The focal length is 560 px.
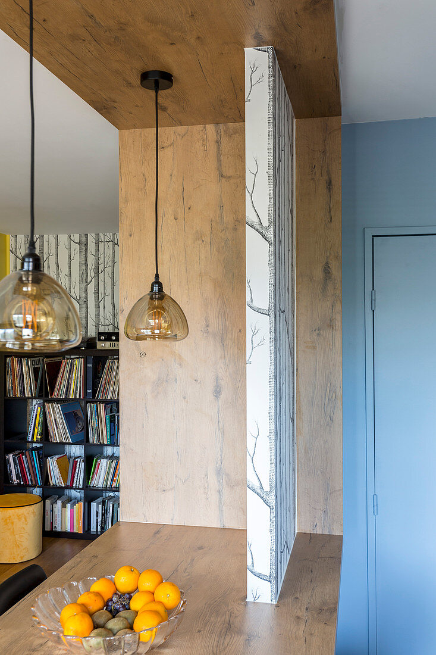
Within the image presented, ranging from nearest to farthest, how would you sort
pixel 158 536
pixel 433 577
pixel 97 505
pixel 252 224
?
pixel 252 224, pixel 158 536, pixel 433 577, pixel 97 505

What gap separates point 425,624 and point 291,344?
1.46m

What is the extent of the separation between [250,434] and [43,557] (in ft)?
12.1

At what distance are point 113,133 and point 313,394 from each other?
60.6 inches

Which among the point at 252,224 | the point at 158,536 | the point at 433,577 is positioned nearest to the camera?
the point at 252,224

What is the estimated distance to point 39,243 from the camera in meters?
5.81

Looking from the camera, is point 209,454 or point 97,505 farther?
point 97,505

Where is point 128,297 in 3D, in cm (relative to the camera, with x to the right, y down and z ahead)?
(-37, -12, 230)

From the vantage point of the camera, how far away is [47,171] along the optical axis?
3.31 meters

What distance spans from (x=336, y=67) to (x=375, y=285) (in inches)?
41.5

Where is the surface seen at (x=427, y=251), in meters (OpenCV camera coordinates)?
(0.94, -0.34, 2.50)

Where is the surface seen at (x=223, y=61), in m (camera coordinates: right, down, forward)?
(0.02, -0.79, 1.66)

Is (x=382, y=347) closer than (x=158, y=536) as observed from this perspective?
No

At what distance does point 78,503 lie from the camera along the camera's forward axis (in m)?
5.02

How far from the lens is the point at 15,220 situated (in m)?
4.91

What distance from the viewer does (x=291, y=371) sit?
2016 mm

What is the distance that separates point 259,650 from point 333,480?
1.02m

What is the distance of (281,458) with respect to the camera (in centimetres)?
169

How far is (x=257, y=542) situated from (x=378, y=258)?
4.89 ft

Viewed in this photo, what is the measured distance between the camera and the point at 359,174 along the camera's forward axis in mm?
2545

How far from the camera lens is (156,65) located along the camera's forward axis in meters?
1.69

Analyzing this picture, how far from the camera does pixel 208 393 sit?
2199mm

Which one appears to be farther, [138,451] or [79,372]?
[79,372]
